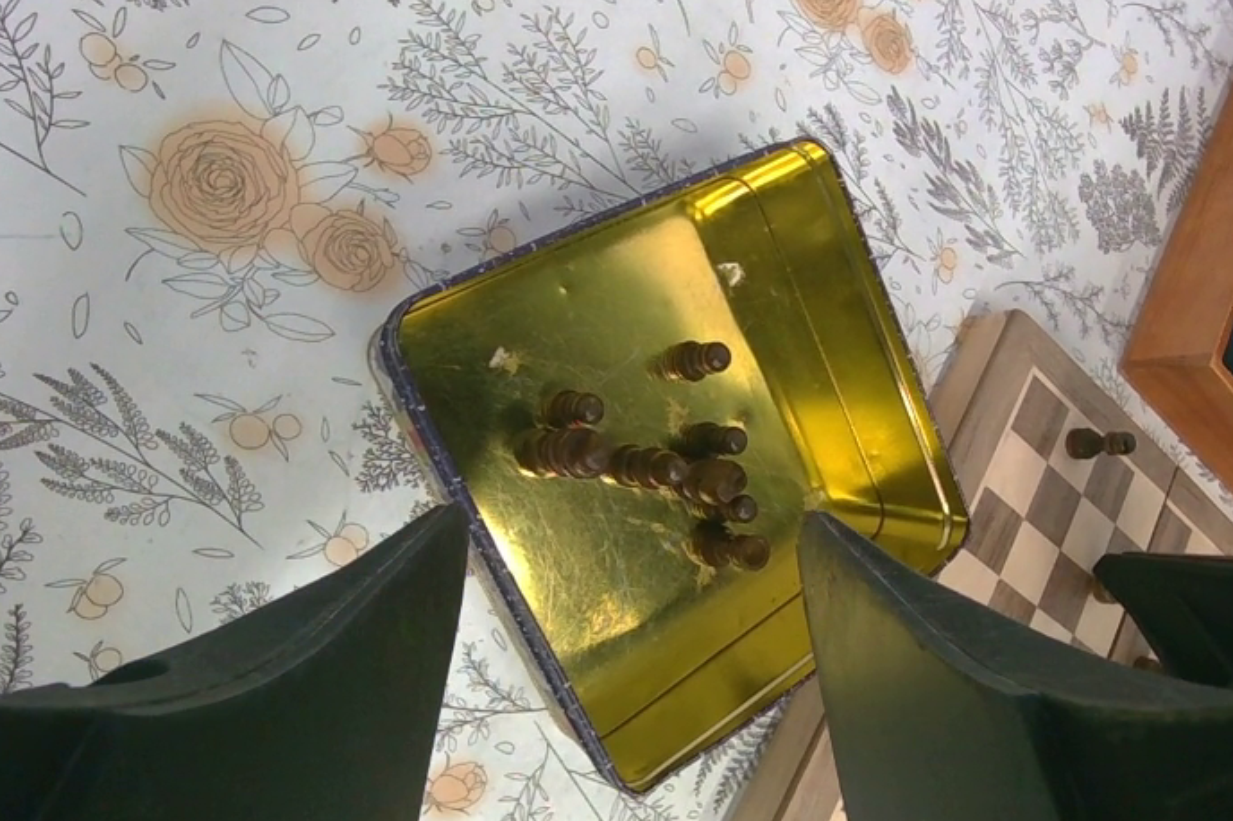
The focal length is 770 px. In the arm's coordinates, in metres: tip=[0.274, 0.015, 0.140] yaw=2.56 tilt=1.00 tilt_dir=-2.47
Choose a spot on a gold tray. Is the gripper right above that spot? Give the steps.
Gold tray: pixel (724, 262)
Where the gripper would land: (478, 498)
Gap right in the image ≈ 0.097 m
Gap up in the image ≈ 0.093 m
Image right, in the arm's axes = (cos(yaw), sin(yaw)) = (cos(2.56), sin(2.56)) = (-0.836, 0.549)
Image up, in the arm's axes = (-sin(yaw), cos(yaw)) = (-0.549, -0.836)
Move = gap right · image right + gap up · image up = 0.097 · (-0.836, 0.549) + 0.093 · (-0.549, -0.836) = (-0.132, -0.024) m
Goal = tip + move = (0.274, 0.015) + (-0.132, -0.024) = (0.142, -0.009) m
Distance to move = √((-0.132)² + (-0.024)²) = 0.134 m
Lined up (within 0.02 m)? 0.134 ≥ 0.02, so no
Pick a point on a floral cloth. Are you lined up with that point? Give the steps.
Floral cloth: pixel (198, 167)
Where the gripper would land: (478, 498)
Gap right in the image ≈ -0.089 m
Gap up in the image ≈ 0.102 m
Image right, in the arm's axes = (cos(yaw), sin(yaw)) = (cos(2.56), sin(2.56)) = (-0.836, 0.549)
Image up, in the arm's axes = (-sin(yaw), cos(yaw)) = (-0.549, -0.836)
Move = gap right · image right + gap up · image up = -0.089 · (-0.836, 0.549) + 0.102 · (-0.549, -0.836) = (0.018, -0.134) m
Goal = tip + move = (0.274, 0.015) + (0.018, -0.134) = (0.292, -0.119) m
Distance to move = √(0.018² + (-0.134)²) = 0.135 m
Lined up (within 0.02 m)? 0.135 ≥ 0.02, so no
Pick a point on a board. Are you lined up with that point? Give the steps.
Board: pixel (1063, 509)
Where the gripper would land: (478, 498)
Gap right in the image ≈ 0.276 m
Gap up in the image ≈ -0.009 m
Image right, in the arm's axes = (cos(yaw), sin(yaw)) = (cos(2.56), sin(2.56)) = (-0.836, 0.549)
Image up, in the arm's axes = (-sin(yaw), cos(yaw)) = (-0.549, -0.836)
Move = gap right · image right + gap up · image up = 0.276 · (-0.836, 0.549) + (-0.009) · (-0.549, -0.836) = (-0.226, 0.159) m
Goal = tip + move = (0.274, 0.015) + (-0.226, 0.159) = (0.048, 0.174) m
Distance to move = √((-0.226)² + 0.159²) = 0.276 m
Lined up (within 0.02 m)? 0.276 ≥ 0.02, so no
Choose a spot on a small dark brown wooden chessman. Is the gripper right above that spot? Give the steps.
Small dark brown wooden chessman: pixel (1088, 445)
Where the gripper would land: (478, 498)
Gap right in the image ≈ 0.285 m
Gap up in the image ≈ 0.022 m
Image right, in the arm's axes = (cos(yaw), sin(yaw)) = (cos(2.56), sin(2.56)) = (-0.836, 0.549)
Image up, in the arm's axes = (-sin(yaw), cos(yaw)) = (-0.549, -0.836)
Move = gap right · image right + gap up · image up = 0.285 · (-0.836, 0.549) + 0.022 · (-0.549, -0.836) = (-0.250, 0.138) m
Goal = tip + move = (0.274, 0.015) + (-0.250, 0.138) = (0.024, 0.153) m
Distance to move = √((-0.250)² + 0.138²) = 0.286 m
Lined up (within 0.02 m)? 0.286 ≥ 0.02, so no
